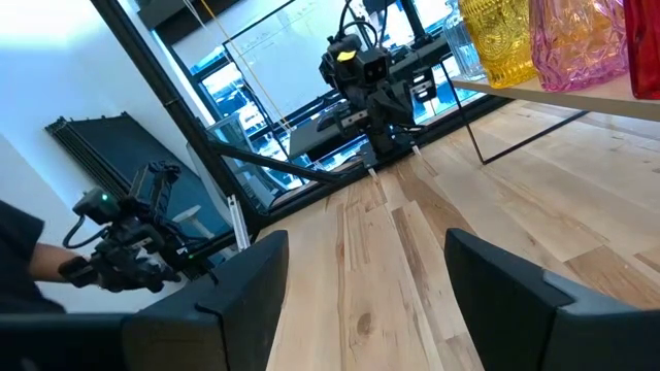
Name the side of the red vase at pixel 645,91 where the amber-yellow vase at pixel 496,17 isn't, left or right.
Answer: right
With y growing downward, would a filter keeping objects whose y is greater than the y of the red vase at pixel 645,91 keep the pink vase at pixel 575,26?
Answer: no
Suppose the amber-yellow vase at pixel 496,17 is slid to the left in the camera's view while the gripper stays still. Relative to the gripper, is the amber-yellow vase at pixel 496,17 moving toward it or away from it?
Answer: toward it
Sorting objects by depth in ascending order, with depth measured from the camera, which comes last, the amber-yellow vase at pixel 496,17 or the red vase at pixel 645,91?
Answer: the amber-yellow vase
